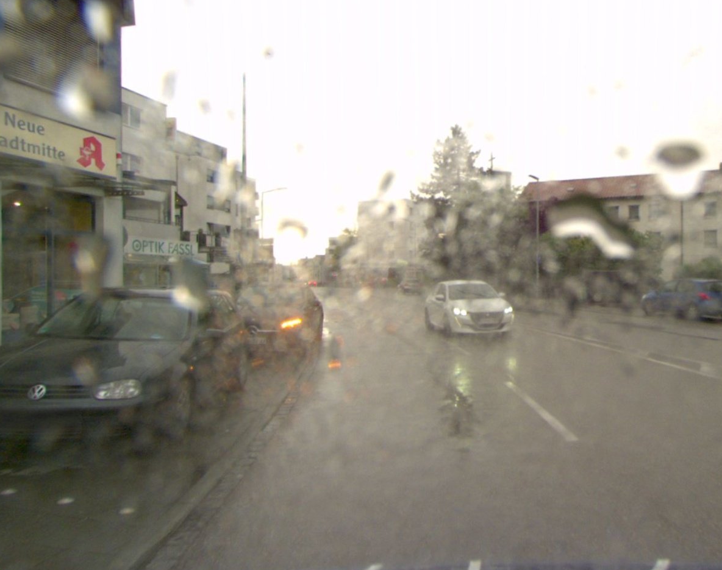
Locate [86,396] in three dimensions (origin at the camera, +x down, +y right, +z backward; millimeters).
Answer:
(905, -2119, -5094)

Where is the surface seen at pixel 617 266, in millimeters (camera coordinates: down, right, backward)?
(-1176, 16214, -32220)

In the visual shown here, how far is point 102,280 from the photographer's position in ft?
43.3

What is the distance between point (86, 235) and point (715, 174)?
52137mm

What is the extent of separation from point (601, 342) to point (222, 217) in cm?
5776

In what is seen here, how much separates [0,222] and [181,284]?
2323 centimetres

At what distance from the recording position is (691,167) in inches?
1938

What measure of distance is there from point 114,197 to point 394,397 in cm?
845

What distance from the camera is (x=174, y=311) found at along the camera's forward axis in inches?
265

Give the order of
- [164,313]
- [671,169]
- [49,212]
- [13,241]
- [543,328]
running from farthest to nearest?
[671,169], [543,328], [13,241], [49,212], [164,313]

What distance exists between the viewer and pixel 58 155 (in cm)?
1205

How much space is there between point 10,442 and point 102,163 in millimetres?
9281

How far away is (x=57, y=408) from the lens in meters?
4.99

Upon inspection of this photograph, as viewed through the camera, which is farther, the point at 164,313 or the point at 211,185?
the point at 211,185

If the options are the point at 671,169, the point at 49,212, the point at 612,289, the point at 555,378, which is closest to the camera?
the point at 555,378

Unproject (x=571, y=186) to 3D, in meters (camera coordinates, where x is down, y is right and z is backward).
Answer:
(-10.07, 21.89, -53.55)

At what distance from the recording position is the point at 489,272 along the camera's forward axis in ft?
147

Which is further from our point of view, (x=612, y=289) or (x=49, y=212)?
(x=612, y=289)

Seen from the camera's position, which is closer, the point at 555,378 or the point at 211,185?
the point at 555,378

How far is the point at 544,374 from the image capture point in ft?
27.5

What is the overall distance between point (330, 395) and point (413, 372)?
197 centimetres

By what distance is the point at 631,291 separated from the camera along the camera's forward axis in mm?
29715

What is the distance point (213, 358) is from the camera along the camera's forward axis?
687 cm
